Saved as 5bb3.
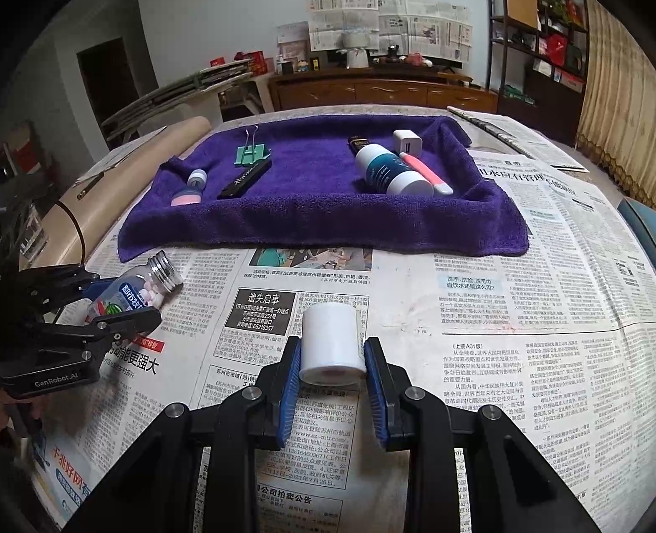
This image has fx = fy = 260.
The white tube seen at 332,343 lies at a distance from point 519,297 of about 13.4 cm.
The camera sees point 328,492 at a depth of 8.4 cm.
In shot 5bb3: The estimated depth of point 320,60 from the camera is 158.5 cm.
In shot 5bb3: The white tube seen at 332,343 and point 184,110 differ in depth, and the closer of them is the white tube seen at 332,343.
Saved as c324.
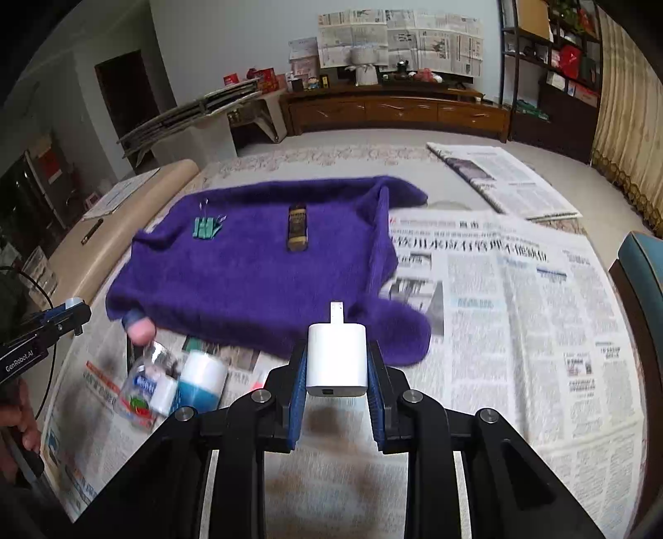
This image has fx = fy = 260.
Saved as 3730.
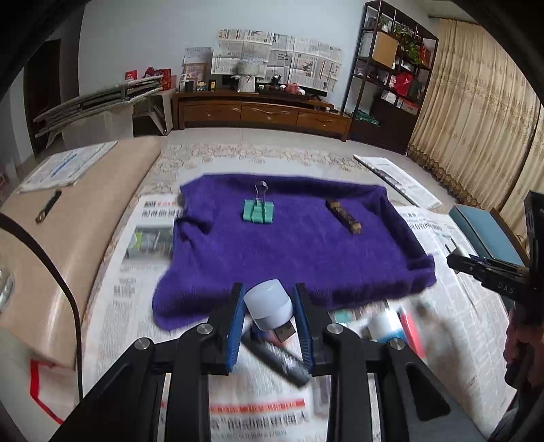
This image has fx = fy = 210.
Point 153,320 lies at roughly 17.9 cm from the camera.
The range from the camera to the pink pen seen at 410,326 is 19.4 cm.
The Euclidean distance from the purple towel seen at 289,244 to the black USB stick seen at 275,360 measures 15.0 cm.
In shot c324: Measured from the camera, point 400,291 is 22.7 cm away.
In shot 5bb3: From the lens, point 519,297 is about 13.9 cm away.
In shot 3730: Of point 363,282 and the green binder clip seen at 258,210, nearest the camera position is point 363,282.
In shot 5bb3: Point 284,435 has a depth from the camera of 6.8 cm.
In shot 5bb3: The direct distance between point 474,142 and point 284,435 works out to 41.9 cm.
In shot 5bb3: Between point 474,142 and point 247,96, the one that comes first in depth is point 474,142.
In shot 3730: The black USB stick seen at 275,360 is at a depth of 16.4 cm.
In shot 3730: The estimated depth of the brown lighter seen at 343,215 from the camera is 32.0 cm.
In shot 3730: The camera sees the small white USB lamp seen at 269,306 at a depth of 10.2 cm.
